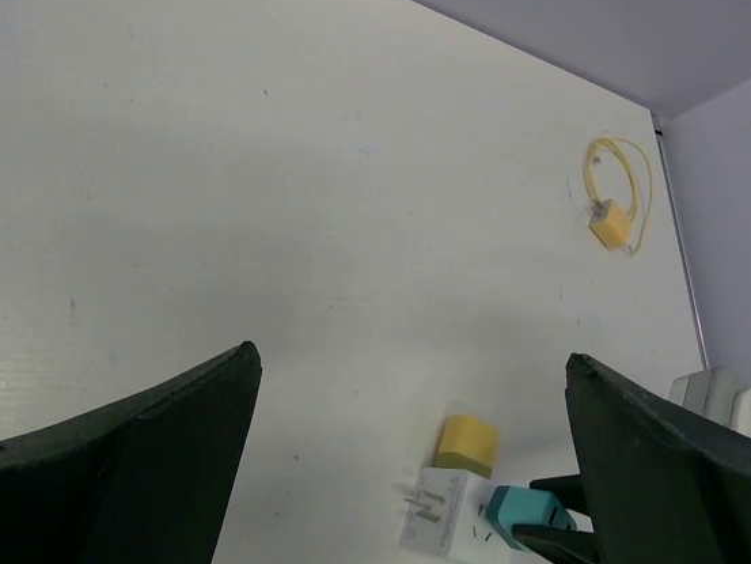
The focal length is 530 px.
Determine whether the yellow plug near (611, 223) is wider than 3 centimetres. Write 1 for yes and 0 for no.
1

Taking depth into account, what's the distance between the yellow plug near (611, 223) and the teal plug near (514, 506) in centimetres?
roughly 38.8 centimetres

Please compare the teal plug near (514, 506) and the yellow plug near (611, 223) and say which is nearer to the camera.
the teal plug

